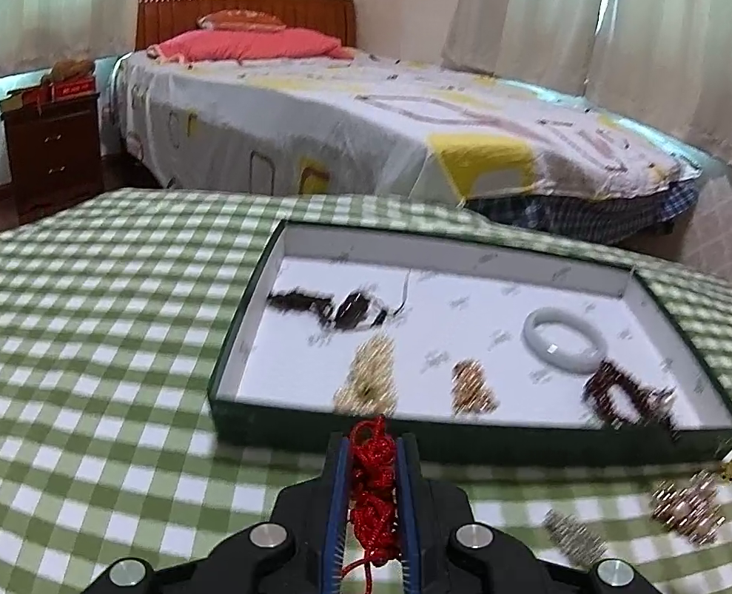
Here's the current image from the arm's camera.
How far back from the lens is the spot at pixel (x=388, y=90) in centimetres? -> 93.2 cm
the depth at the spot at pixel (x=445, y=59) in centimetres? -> 205.7 cm
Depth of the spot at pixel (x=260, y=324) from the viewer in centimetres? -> 29.9 cm
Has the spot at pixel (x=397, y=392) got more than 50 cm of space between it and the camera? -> nope
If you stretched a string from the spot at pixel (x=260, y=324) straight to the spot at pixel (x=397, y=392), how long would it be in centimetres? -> 10.4 cm
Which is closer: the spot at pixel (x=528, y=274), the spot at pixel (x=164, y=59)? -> the spot at pixel (x=528, y=274)
